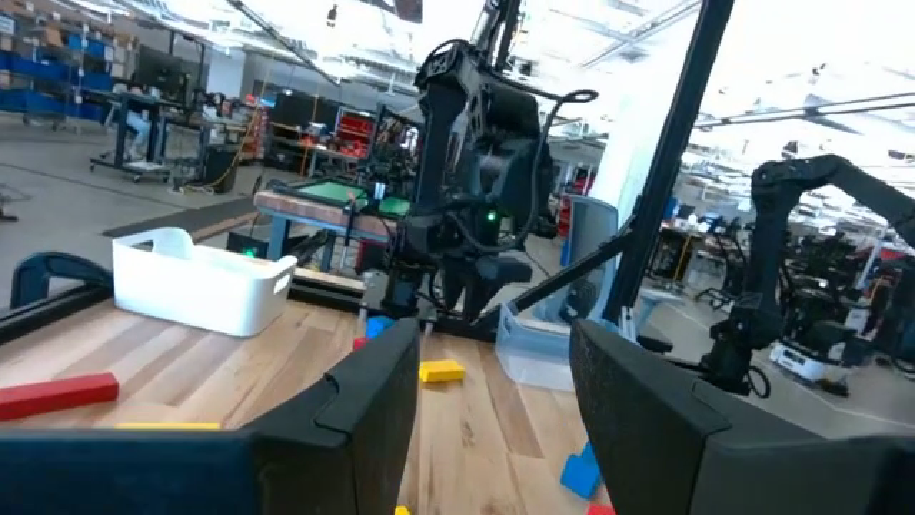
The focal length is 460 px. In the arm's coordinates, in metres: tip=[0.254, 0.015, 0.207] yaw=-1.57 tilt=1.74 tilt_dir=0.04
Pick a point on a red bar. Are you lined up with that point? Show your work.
Red bar: at (30, 399)
Where the gripper would land, going straight down: below the picture
Gap right in the picture ≈ -0.303 m
Gap up in the picture ≈ 0.225 m
Picture right, in the arm's axes = (cos(yaw), sin(yaw)) = (cos(-1.57), sin(-1.57)) = (0.001, -1.000)
Picture up, in the arm's axes = (-sin(yaw), cos(yaw)) = (1.000, 0.001)
Move = gap right * picture right + gap up * picture up = -0.303 * (0.001, -1.000) + 0.225 * (1.000, 0.001) = (0.225, 0.303) m
Goal = tip + move = (0.254, 0.015) + (0.225, 0.303) = (0.479, 0.318) m
Distance to move = sqrt(0.225^2 + 0.303^2) = 0.377 m
Lined up (within 0.02 m)? 0.377 >= 0.02, so no
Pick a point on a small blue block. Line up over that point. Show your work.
Small blue block: at (579, 479)
Where the gripper would land, going straight down: below the picture
Gap right in the picture ≈ 0.154 m
Gap up in the picture ≈ 0.285 m
Picture right, in the arm's axes = (cos(yaw), sin(yaw)) = (cos(-1.57), sin(-1.57)) = (0.001, -1.000)
Picture up, in the arm's axes = (-sin(yaw), cos(yaw)) = (1.000, 0.001)
Move = gap right * picture right + gap up * picture up = 0.154 * (0.001, -1.000) + 0.285 * (1.000, 0.001) = (0.285, -0.154) m
Goal = tip + move = (0.254, 0.015) + (0.285, -0.154) = (0.539, -0.139) m
Distance to move = sqrt(0.285^2 + (-0.154)^2) = 0.324 m
Already lined up (within 0.02 m)? 0.324 >= 0.02, so no
